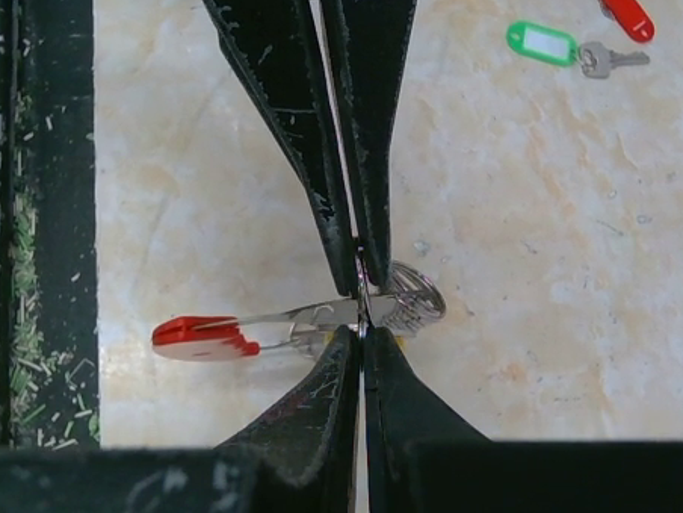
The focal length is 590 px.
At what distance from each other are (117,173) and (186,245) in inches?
2.00

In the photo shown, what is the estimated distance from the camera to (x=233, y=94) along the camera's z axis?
1.061 ft

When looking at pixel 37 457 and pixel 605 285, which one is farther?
pixel 605 285

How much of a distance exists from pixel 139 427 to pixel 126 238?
9.0 centimetres

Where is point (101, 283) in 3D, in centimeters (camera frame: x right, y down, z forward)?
(-11.4, 1.3, 29.0)

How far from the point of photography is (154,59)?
12.63 inches

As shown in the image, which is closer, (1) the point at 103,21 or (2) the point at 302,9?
(2) the point at 302,9

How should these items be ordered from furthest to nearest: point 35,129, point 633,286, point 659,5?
point 659,5, point 633,286, point 35,129

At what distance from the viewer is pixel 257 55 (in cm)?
10.7

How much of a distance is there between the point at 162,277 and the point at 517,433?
19.9 centimetres

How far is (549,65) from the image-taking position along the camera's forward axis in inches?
14.32

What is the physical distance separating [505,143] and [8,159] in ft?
0.872

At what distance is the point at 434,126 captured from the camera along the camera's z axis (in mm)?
340

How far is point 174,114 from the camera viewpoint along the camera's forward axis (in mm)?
316

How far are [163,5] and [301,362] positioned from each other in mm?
207

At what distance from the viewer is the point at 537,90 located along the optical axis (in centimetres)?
35.8

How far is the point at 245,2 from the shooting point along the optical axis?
0.326ft

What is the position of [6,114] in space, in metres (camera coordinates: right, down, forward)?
(-0.166, -0.071, 0.305)

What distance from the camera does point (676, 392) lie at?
0.327m

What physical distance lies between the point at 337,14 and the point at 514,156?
0.263 metres

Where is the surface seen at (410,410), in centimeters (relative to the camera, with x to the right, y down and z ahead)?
(1.1, 2.3, 9.0)

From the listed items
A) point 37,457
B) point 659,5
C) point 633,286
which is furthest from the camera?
point 659,5

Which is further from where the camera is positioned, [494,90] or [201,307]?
[494,90]
